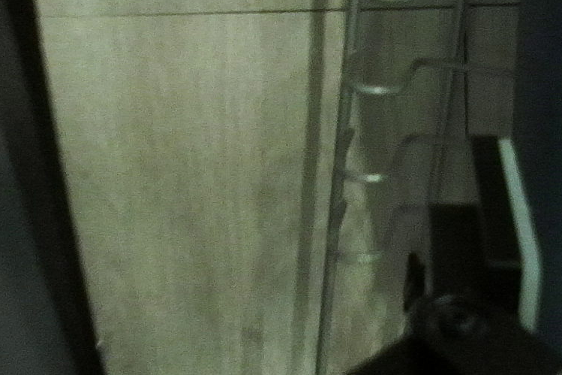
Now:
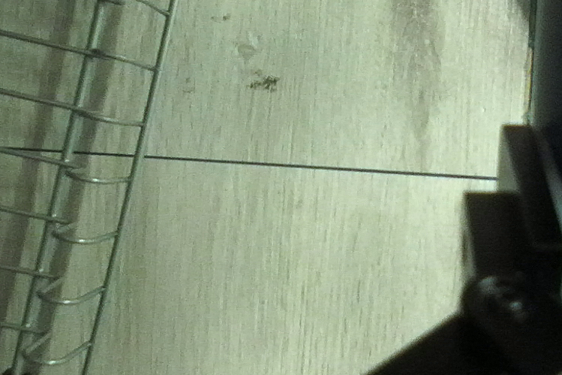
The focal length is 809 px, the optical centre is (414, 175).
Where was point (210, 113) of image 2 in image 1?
out of view
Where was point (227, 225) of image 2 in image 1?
out of view
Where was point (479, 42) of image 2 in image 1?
out of view
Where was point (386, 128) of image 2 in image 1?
out of view
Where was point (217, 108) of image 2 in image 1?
out of view
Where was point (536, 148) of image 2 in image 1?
on the gripper
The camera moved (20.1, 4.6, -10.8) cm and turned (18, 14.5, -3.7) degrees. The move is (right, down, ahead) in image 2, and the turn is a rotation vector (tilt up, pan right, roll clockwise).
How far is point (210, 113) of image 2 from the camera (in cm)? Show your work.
Same point in image 1: out of view, so can't triangulate
Depth: about 39.7 cm
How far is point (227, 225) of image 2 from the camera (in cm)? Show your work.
Same point in image 1: out of view, so can't triangulate
Depth: about 40.0 cm
